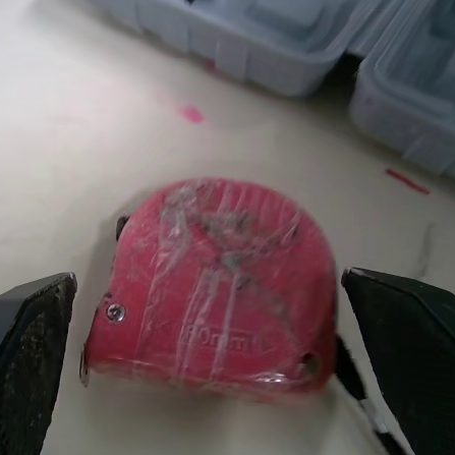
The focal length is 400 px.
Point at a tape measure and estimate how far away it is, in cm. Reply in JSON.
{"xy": [209, 285], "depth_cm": 9.2}
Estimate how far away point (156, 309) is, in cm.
9.0
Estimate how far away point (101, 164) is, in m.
0.137
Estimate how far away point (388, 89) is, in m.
0.128
